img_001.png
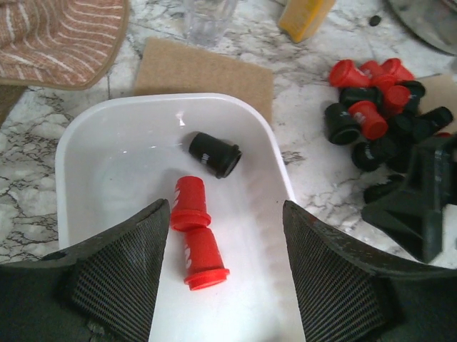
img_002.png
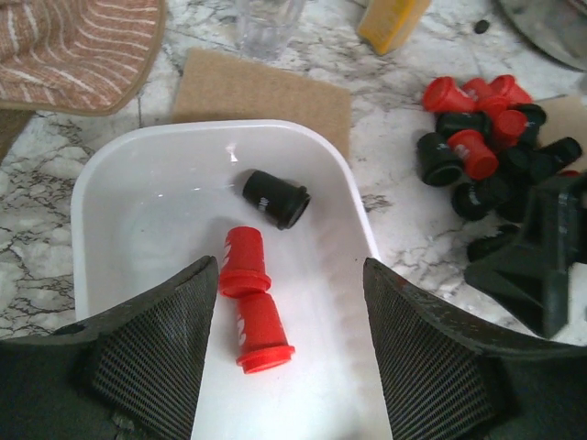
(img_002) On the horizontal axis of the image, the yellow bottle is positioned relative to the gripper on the right.
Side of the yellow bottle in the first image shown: right.
